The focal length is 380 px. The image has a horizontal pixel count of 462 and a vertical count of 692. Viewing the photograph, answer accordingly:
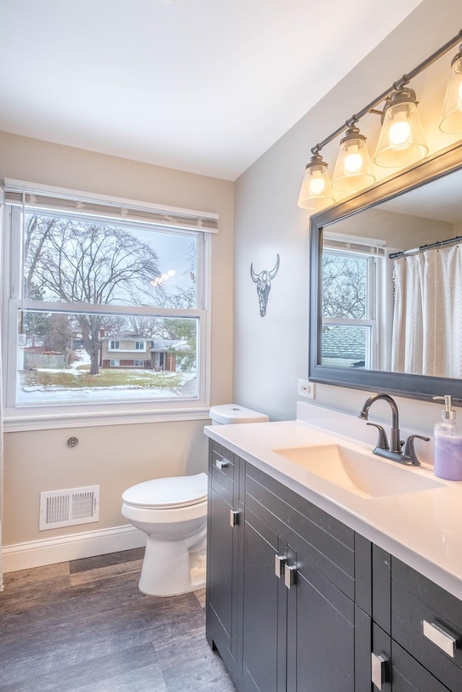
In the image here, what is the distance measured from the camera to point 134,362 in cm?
242

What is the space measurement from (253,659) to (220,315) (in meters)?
1.86

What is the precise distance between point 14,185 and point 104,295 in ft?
2.43

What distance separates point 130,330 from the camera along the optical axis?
241 cm

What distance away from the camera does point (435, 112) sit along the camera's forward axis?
1.17 meters

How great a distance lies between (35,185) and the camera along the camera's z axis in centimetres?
209

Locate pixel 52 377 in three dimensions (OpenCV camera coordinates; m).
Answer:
(-1.06, 0.19, 2.24)

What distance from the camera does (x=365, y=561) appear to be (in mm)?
751

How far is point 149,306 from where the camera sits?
2.43m

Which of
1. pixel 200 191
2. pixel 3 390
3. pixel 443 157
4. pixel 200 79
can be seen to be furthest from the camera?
pixel 200 191

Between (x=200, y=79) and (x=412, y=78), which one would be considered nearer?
(x=412, y=78)

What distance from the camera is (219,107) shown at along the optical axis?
6.03ft

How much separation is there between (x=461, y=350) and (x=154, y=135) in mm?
1903

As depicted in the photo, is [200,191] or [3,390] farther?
[200,191]

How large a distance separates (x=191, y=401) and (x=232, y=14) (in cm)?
200

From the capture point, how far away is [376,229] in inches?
56.0

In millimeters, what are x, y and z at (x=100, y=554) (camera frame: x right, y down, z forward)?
(-778, 1247, 2267)

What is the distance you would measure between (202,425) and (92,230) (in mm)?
1431

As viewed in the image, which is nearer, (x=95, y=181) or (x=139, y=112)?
(x=139, y=112)

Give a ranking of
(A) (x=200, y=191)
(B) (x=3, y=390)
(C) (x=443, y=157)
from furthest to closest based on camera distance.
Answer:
1. (A) (x=200, y=191)
2. (B) (x=3, y=390)
3. (C) (x=443, y=157)

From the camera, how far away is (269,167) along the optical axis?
218 cm

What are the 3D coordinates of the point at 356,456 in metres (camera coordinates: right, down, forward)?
(0.43, 0.38, 1.30)

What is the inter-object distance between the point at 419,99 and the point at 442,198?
359mm
